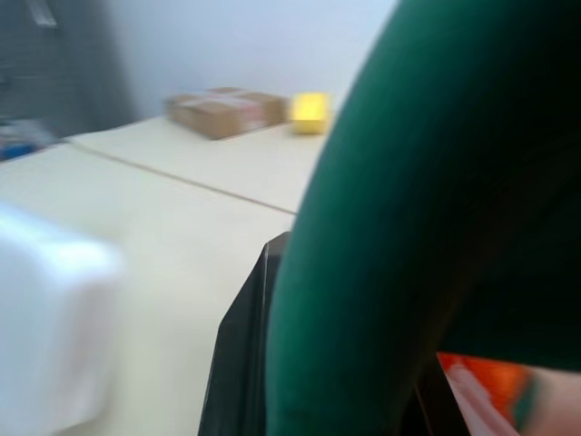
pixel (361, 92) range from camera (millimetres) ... 55
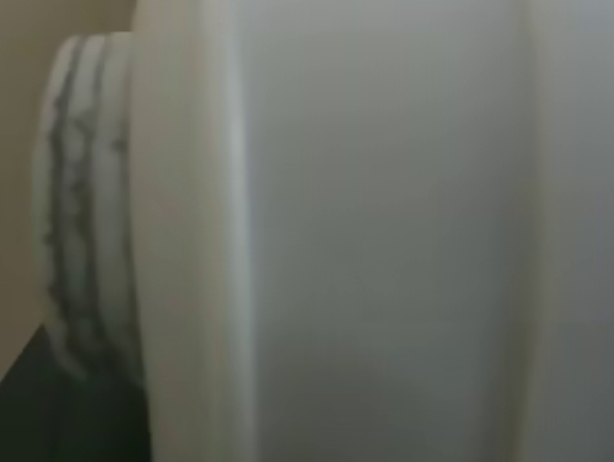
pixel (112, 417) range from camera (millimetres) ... 65
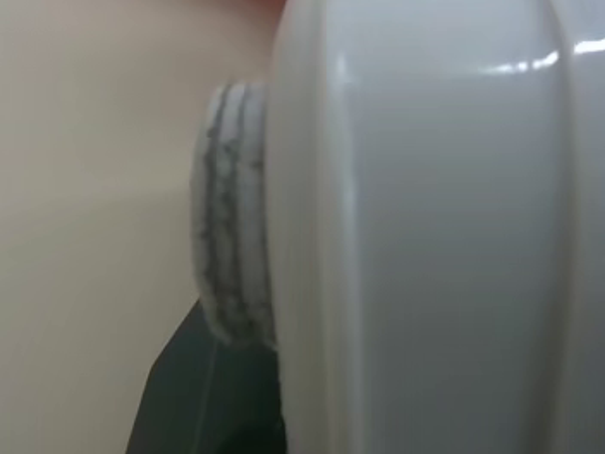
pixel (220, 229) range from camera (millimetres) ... 57
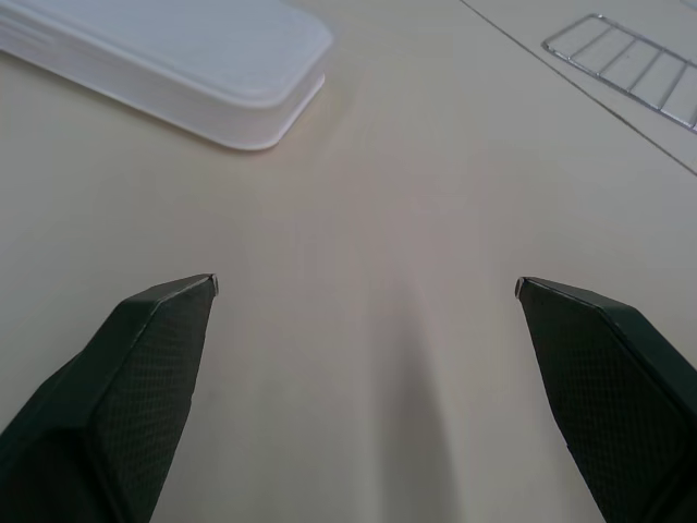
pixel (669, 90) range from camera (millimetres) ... 308
